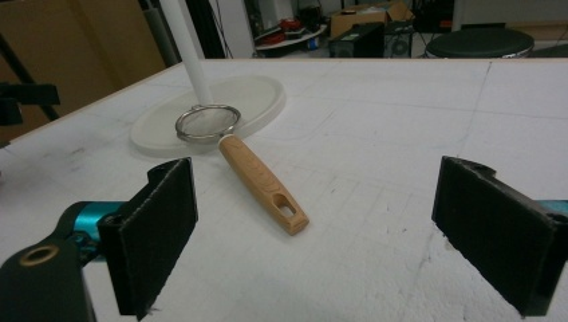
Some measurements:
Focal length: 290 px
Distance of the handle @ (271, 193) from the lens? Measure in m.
approximately 0.204 m
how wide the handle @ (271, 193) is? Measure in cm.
approximately 2.1 cm
